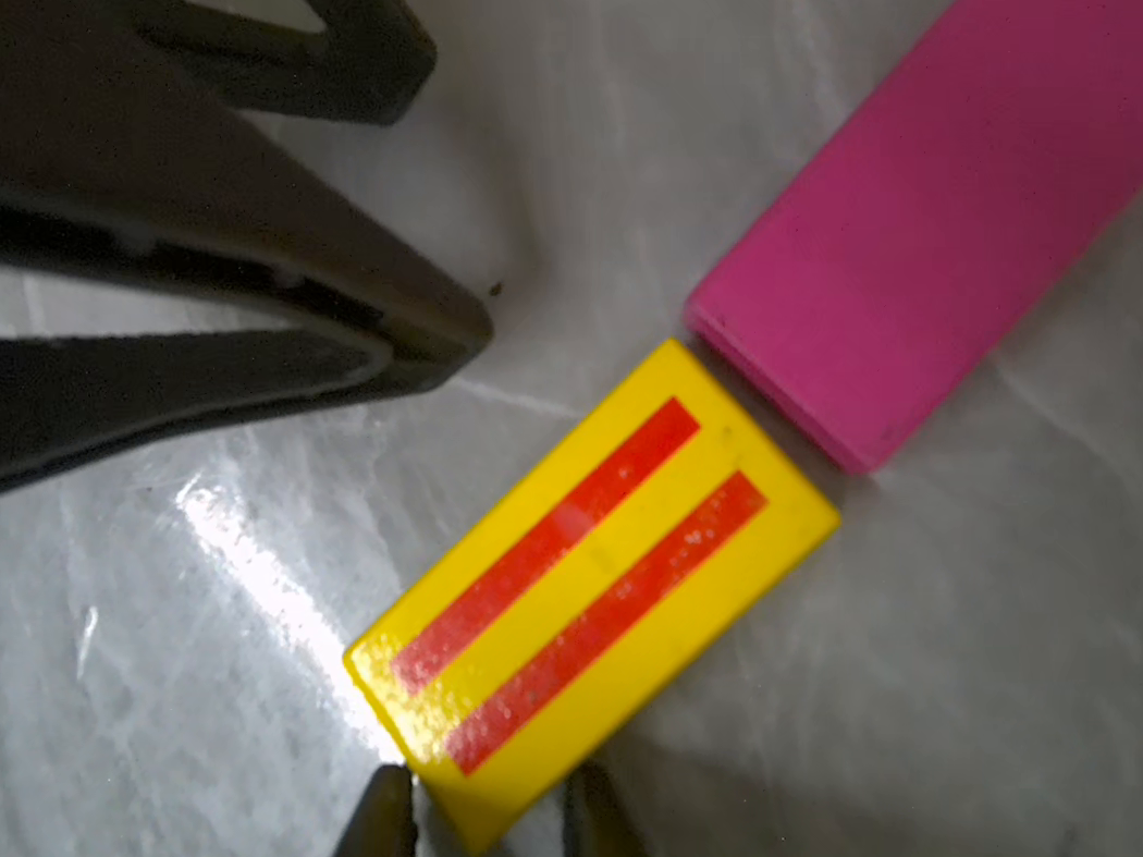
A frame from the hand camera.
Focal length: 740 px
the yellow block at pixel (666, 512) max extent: 57 millimetres
